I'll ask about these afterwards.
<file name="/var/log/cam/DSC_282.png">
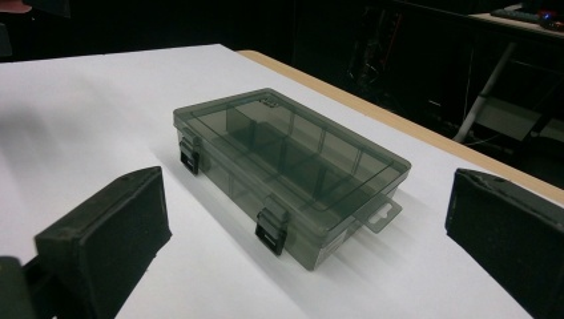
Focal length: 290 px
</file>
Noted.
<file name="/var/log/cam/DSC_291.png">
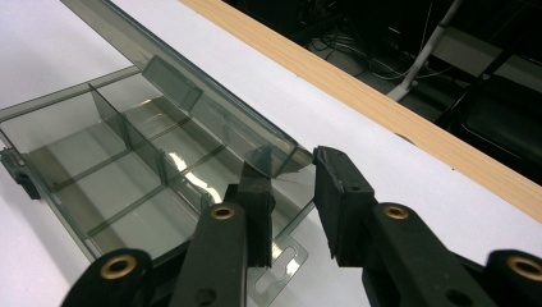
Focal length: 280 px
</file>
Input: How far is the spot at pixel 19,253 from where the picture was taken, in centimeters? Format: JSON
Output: {"answer_cm": 17.1}
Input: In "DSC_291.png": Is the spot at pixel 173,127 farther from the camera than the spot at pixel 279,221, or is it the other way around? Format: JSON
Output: {"answer": "spot at pixel 173,127"}
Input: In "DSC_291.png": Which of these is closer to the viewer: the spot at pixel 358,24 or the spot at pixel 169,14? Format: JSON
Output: {"answer": "spot at pixel 169,14"}
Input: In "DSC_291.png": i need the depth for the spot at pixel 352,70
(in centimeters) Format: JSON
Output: {"answer_cm": 159.6}
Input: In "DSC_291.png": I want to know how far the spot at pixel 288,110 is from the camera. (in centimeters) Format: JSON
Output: {"answer_cm": 30.4}
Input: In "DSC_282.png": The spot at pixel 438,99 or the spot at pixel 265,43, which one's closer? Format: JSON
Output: {"answer": "spot at pixel 265,43"}
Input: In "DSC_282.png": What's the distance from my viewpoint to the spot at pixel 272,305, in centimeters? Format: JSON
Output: {"answer_cm": 19.0}
